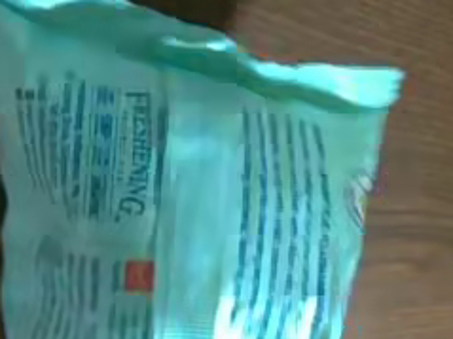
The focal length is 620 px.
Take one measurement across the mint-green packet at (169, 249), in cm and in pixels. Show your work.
Actual size: about 7.4 cm
Edge pixels: (2, 252), (360, 247)
Size in pixels = sqrt((360 - 2)^2 + (252 - 247)^2) = 358 px
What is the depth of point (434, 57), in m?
0.197
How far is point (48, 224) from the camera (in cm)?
11.1
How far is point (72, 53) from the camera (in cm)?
10.9
